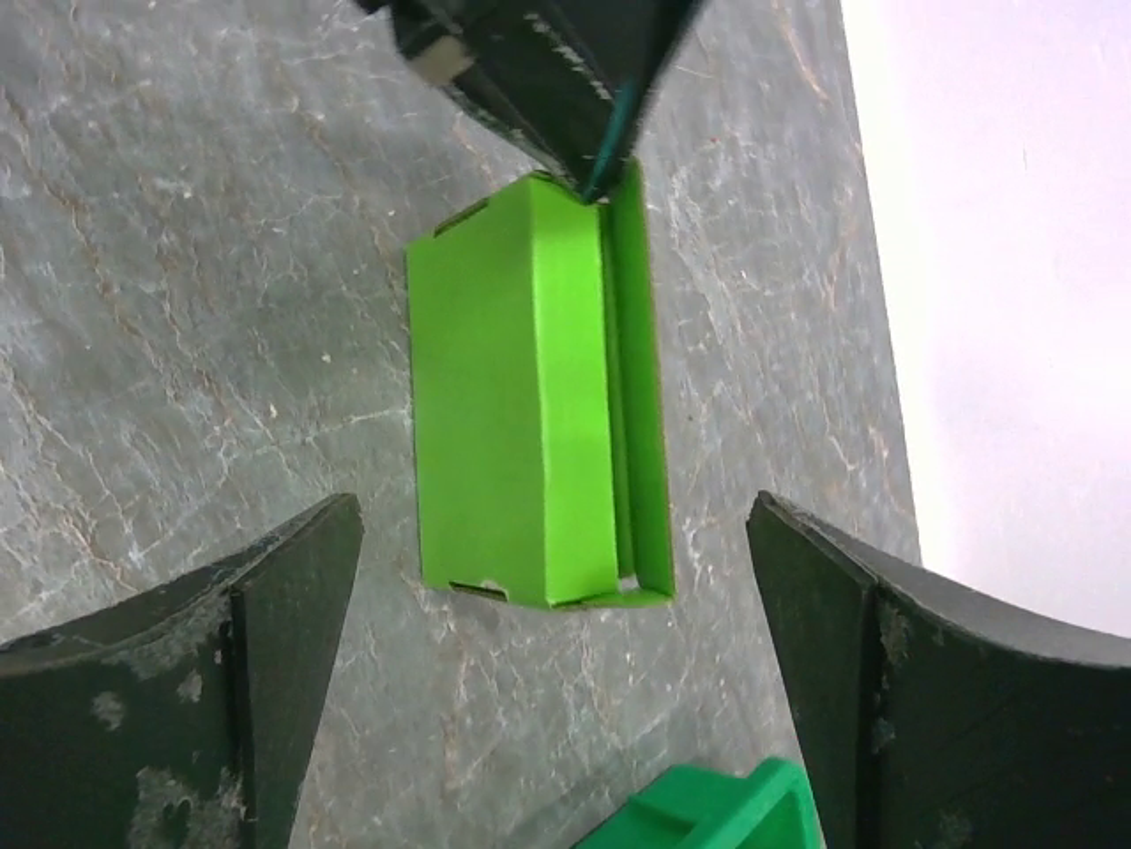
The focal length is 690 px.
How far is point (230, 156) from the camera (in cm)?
21.9
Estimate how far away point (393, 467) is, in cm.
24.8
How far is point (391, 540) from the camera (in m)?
0.24
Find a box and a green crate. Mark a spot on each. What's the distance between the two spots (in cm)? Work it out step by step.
Box: at (532, 313), depth ≈ 19.9 cm
Green crate: at (693, 809), depth ≈ 28.2 cm
Offset in the image plane ≈ 20.0 cm
Depth offset = 28.2 - 19.9 = 8.3 cm
Distance = sqrt(offset in the image plane^2 + depth offset^2) = sqrt(20.0^2 + 8.3^2) = 21.7 cm
